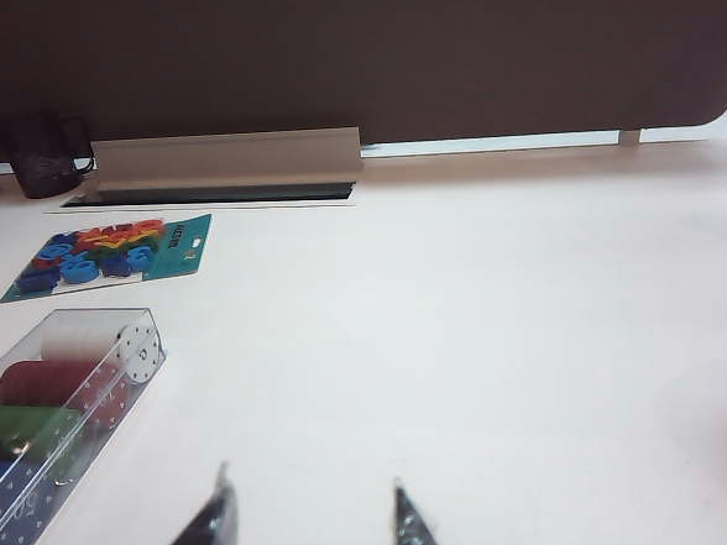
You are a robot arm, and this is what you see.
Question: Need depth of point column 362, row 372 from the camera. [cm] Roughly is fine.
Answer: 37 cm

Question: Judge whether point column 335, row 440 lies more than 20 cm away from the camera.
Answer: yes

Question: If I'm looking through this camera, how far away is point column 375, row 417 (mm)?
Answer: 330 mm

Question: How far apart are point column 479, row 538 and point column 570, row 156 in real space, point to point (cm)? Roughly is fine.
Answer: 52 cm

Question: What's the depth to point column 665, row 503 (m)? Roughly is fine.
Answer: 0.26 m

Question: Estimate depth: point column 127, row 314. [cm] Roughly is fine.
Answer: 38 cm

